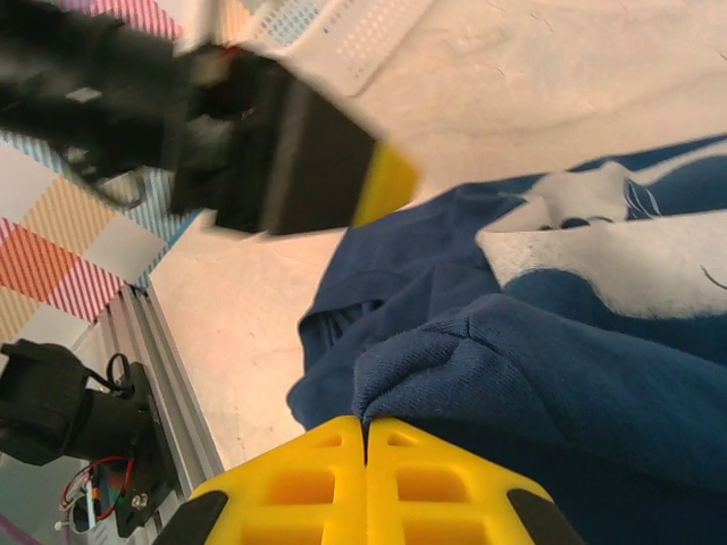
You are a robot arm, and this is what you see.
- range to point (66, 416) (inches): 14.9
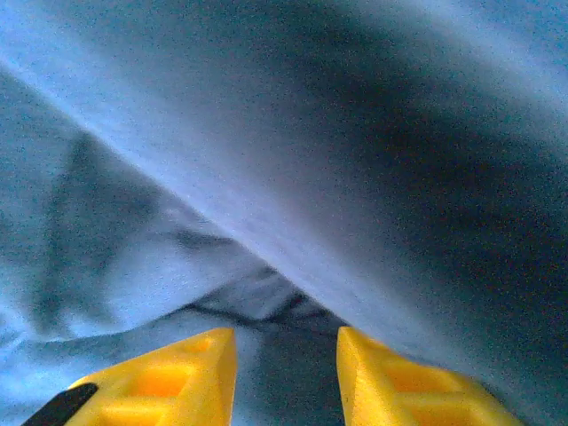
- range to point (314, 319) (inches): 4.8
